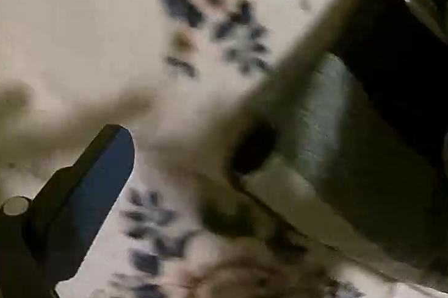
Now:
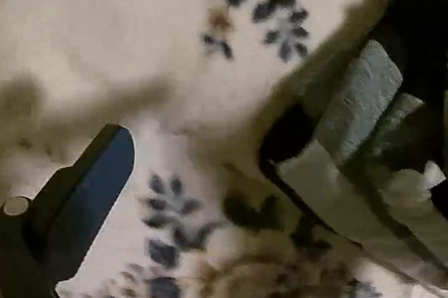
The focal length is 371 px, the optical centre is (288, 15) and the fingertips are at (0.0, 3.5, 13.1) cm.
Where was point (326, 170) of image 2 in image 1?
[293, 180]
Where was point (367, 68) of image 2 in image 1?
[325, 81]
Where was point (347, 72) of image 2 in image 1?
[307, 85]
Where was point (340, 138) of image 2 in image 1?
[301, 149]
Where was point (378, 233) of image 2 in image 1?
[351, 237]
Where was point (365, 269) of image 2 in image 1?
[344, 271]
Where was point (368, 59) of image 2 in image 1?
[326, 72]
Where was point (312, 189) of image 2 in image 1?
[280, 199]
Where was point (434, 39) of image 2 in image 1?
[393, 48]
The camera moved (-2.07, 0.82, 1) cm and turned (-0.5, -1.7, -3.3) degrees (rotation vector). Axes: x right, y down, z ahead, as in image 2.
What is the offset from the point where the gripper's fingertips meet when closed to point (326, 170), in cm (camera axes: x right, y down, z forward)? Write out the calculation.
Same point in image 1: (293, 180)
Lens distortion: too large to triangulate
Estimated depth ~ 20.3 cm
Right of the camera ~ 2.3 cm
Down from the camera ~ 9.0 cm
Offset = (right, down, depth) - fingertips = (2.3, 9.0, 20.3) - (0.0, 3.5, 13.1) = (2.3, 5.5, 7.2) cm
Is that point where the fingertips would close? no
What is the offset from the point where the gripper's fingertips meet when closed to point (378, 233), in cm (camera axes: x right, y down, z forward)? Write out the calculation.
Same point in image 1: (351, 237)
Lens distortion: too large to triangulate
Estimated depth ~ 21.5 cm
Right of the camera ~ 6.1 cm
Down from the camera ~ 14.7 cm
Offset = (right, down, depth) - fingertips = (6.1, 14.7, 21.5) - (0.0, 3.5, 13.1) = (6.1, 11.2, 8.4) cm
Is that point where the fingertips would close? no
